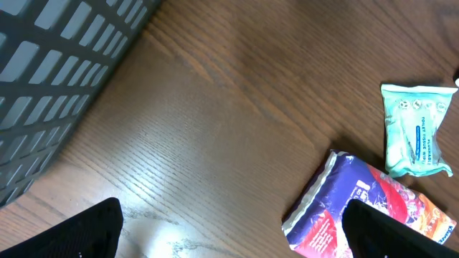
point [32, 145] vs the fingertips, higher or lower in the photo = higher
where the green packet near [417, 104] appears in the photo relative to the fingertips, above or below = above
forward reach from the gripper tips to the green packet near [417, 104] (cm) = 20.6
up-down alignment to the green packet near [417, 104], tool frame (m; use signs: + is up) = -0.028
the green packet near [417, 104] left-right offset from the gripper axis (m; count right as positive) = +0.235
